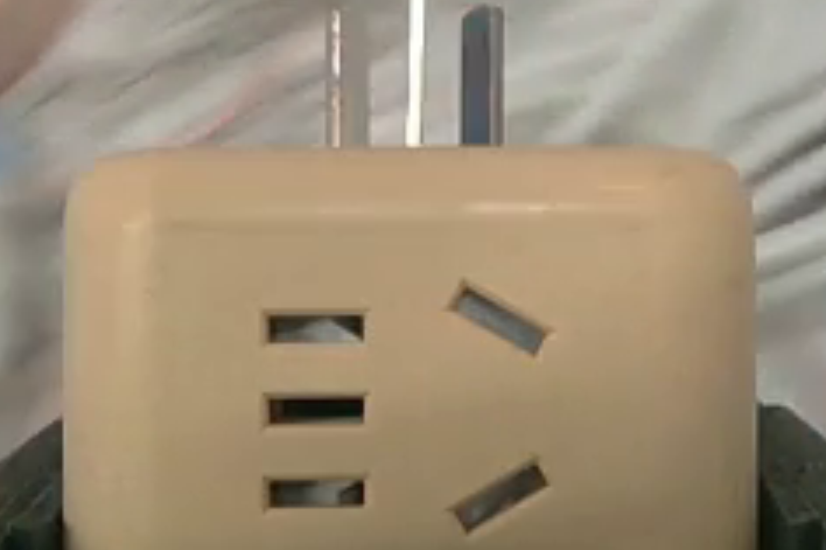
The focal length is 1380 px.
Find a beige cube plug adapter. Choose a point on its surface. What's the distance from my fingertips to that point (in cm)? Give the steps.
Where the fingertips would meet: pixel (439, 445), depth ≈ 14.9 cm
Beige cube plug adapter: pixel (411, 422), depth ≈ 10.5 cm
Forward = object depth - fingertip depth = 10.5 - 14.9 = -4.4 cm
Right of the fingertips ≈ 0.0 cm
Down from the fingertips ≈ -0.8 cm
Total distance = sqrt(forward^2 + right^2 + down^2) = sqrt((-4.4)^2 + 0.0^2 + (-0.8)^2) = 4.5 cm
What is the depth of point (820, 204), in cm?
28.6
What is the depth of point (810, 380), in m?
0.285
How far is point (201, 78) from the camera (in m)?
0.311
